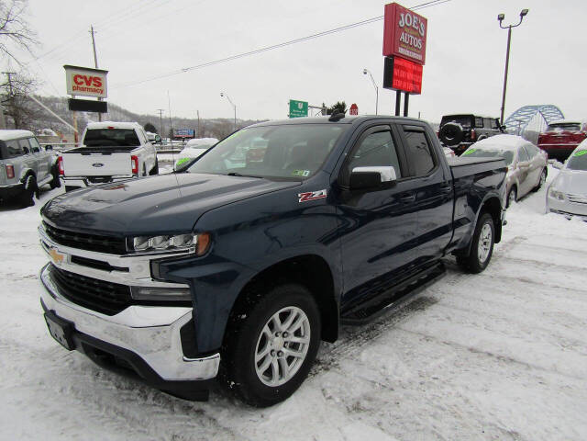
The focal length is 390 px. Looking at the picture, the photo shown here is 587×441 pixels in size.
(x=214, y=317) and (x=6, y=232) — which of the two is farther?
(x=6, y=232)

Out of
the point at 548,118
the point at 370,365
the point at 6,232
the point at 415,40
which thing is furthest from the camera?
the point at 548,118

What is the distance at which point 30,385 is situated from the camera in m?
2.76

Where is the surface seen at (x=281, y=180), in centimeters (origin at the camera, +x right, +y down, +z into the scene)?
(-9, -29, 283)

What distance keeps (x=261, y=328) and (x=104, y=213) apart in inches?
43.9

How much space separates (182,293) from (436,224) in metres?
2.85

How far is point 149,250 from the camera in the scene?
81.0 inches

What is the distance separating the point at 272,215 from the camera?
7.77 ft

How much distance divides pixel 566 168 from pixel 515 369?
7.53 meters

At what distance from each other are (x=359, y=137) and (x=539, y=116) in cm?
8194

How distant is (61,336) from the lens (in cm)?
240

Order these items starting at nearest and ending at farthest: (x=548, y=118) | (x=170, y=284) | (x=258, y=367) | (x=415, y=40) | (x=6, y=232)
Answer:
(x=170, y=284), (x=258, y=367), (x=6, y=232), (x=415, y=40), (x=548, y=118)

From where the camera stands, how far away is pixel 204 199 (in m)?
2.38

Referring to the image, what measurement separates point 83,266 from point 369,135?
234 cm

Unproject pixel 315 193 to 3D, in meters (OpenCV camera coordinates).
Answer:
(0.14, -0.18, 2.65)

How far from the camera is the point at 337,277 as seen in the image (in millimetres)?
2814

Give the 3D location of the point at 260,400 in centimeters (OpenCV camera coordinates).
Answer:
(-20, 110, 243)

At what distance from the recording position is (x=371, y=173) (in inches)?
107

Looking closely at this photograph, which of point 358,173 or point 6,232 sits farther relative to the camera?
point 6,232

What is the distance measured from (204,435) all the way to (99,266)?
45.3 inches

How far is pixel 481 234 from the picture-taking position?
511 cm

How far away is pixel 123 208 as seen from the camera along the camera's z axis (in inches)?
89.5

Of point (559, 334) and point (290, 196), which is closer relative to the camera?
point (290, 196)
